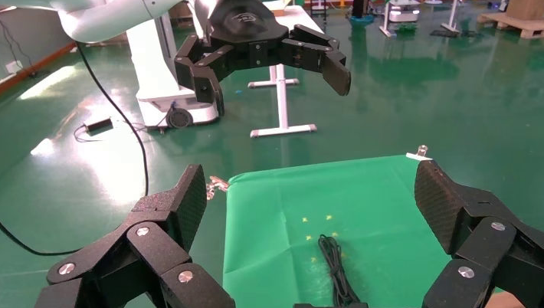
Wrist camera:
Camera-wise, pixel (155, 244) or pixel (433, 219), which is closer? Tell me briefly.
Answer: Pixel (155, 244), by the look of it.
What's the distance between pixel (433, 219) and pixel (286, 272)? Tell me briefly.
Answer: Estimated: 0.610 m.
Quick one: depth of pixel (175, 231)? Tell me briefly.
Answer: Roughly 0.115 m.
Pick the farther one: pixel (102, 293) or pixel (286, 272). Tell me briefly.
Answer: Pixel (286, 272) is further away.
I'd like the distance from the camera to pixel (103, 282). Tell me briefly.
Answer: Somewhere near 0.092 m.
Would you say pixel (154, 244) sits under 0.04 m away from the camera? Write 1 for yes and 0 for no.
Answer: 0
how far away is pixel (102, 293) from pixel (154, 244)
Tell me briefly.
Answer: About 0.019 m.
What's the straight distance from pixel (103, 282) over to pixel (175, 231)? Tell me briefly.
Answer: Somewhere around 0.028 m.
